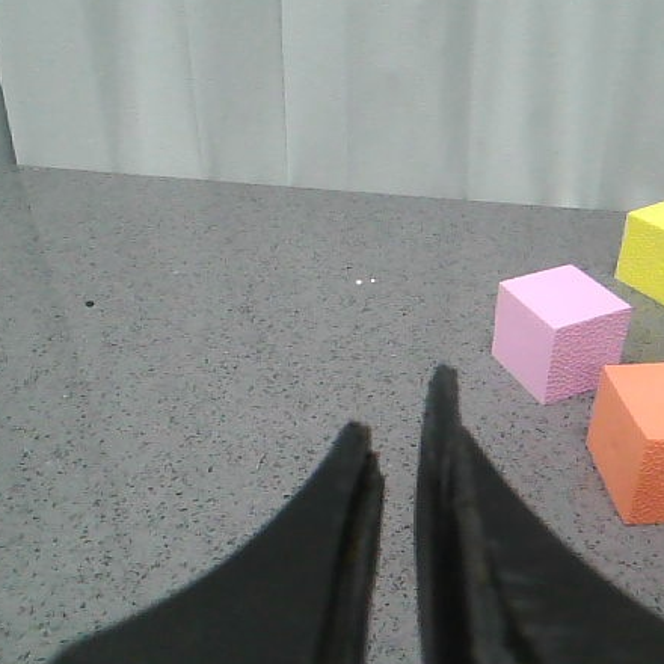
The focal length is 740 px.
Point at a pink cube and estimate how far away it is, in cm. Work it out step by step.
Location: (559, 323)
Endpoints: (513, 375), (595, 282)
Size in pixels = √((595 − 513)² + (375 − 282)²) = 124 px
True size ≈ 8.1 cm
Distance = focal length × true size / size in pixels = 740 × 8.1 / 124 = 48.3 cm
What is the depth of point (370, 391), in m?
0.480
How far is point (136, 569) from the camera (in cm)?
35.8
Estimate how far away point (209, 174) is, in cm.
76.9
